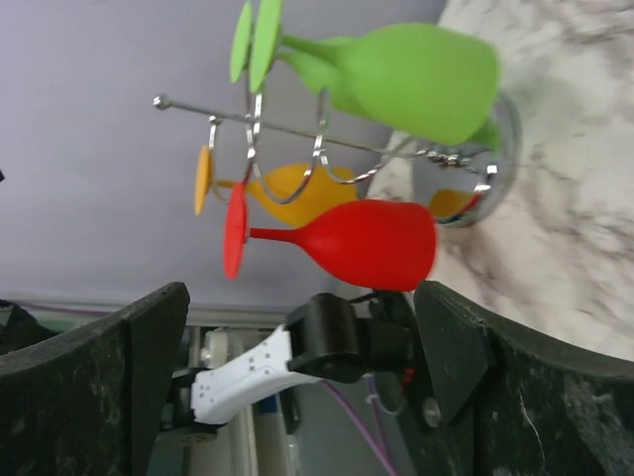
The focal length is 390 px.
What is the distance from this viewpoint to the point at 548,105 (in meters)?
0.326

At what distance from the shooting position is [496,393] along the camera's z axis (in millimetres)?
84

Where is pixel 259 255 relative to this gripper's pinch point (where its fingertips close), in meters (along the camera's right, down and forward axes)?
(-0.103, 0.010, 0.568)

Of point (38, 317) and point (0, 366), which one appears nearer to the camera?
point (0, 366)

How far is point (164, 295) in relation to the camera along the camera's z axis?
125 millimetres

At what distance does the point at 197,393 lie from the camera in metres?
0.515

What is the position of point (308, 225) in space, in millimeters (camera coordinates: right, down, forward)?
(-9, -12, 331)

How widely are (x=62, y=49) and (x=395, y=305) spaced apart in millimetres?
511

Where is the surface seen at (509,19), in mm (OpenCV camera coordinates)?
(187, -216, 378)

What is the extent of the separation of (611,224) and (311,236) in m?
0.218

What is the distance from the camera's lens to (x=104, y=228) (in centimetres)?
61.3

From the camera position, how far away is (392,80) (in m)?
0.268

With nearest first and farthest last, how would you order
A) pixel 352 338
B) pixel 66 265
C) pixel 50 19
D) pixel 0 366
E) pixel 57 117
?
1. pixel 0 366
2. pixel 352 338
3. pixel 50 19
4. pixel 57 117
5. pixel 66 265

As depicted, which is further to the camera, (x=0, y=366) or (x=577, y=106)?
(x=577, y=106)

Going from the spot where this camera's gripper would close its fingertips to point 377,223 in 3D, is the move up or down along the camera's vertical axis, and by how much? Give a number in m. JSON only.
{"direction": "up", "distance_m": 0.032}

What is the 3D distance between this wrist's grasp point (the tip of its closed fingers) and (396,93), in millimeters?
184

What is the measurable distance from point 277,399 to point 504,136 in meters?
0.727

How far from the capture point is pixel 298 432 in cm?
80.3

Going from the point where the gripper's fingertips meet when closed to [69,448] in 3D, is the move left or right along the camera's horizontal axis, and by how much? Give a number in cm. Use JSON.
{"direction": "left", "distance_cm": 4.2}

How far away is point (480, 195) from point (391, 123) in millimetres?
129

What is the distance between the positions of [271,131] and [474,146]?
1.004ft

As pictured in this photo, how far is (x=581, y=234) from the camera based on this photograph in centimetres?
28.8

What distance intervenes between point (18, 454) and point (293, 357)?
366mm

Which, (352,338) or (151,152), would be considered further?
(151,152)

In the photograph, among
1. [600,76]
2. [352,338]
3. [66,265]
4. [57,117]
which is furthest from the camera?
[66,265]

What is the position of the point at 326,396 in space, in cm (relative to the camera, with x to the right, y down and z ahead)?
(1.3, 27.7, 69.0)

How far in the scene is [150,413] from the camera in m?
0.112
